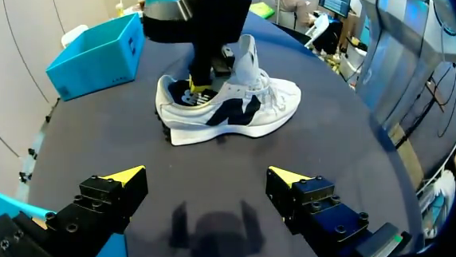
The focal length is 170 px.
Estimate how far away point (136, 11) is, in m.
1.521
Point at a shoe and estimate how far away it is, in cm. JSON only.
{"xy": [251, 104], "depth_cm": 28.0}
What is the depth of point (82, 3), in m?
1.603
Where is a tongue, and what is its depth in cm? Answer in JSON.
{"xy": [245, 69], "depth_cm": 23.5}
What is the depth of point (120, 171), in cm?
27.1
